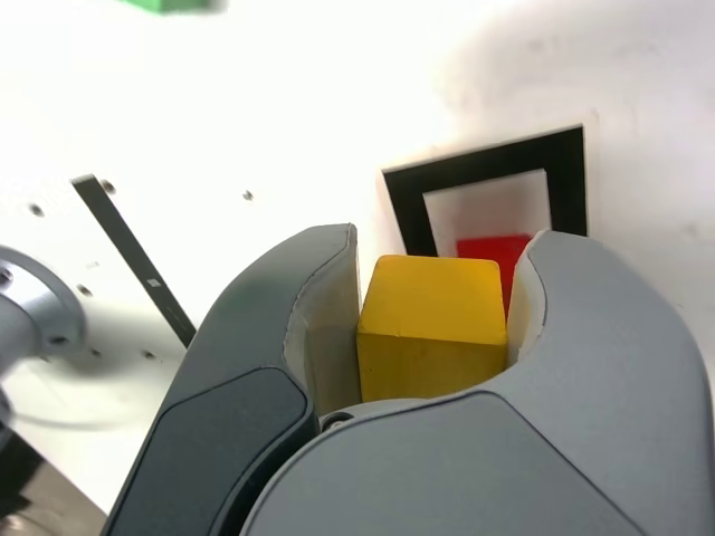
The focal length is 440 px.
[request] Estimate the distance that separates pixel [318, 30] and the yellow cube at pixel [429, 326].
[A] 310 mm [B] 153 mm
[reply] B
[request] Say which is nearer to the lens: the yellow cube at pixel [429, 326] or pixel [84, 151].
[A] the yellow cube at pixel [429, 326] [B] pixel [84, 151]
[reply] A
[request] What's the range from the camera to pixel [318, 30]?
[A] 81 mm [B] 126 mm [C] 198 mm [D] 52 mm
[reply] C
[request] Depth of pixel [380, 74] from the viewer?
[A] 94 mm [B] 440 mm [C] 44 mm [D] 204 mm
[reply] D
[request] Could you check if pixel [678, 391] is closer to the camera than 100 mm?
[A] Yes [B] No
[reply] A
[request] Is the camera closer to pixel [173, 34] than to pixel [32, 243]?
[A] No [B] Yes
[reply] B
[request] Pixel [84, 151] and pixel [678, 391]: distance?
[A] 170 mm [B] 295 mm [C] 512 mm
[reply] B
